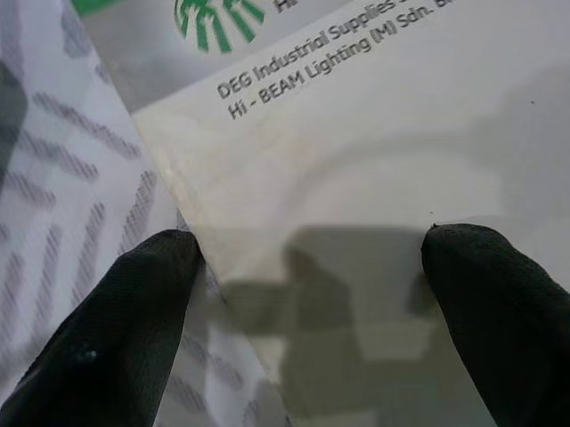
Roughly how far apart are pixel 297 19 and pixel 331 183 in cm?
5.1

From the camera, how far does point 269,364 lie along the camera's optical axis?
0.098 metres

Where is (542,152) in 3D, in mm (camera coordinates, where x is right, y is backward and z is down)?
(74, -105, -18)

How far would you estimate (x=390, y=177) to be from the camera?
104 mm

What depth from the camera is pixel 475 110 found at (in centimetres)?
10.6

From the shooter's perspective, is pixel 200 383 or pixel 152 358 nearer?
pixel 152 358

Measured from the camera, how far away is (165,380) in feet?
0.266

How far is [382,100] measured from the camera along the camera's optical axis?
0.106 metres

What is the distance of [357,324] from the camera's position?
0.100 m

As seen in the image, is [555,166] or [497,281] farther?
[555,166]

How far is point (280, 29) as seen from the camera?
107 mm

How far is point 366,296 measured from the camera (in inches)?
3.96

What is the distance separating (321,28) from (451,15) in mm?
40

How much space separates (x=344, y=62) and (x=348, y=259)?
58 mm

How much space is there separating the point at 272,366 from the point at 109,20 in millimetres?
112

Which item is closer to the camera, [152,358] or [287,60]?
[152,358]

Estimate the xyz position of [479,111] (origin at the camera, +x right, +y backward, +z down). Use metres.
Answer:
(0.056, -0.106, -0.030)

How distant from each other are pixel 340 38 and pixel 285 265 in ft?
0.227

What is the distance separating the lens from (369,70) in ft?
0.349

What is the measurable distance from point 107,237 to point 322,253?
0.063 m

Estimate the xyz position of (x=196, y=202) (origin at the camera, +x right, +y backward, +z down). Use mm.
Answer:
(-26, -102, -3)
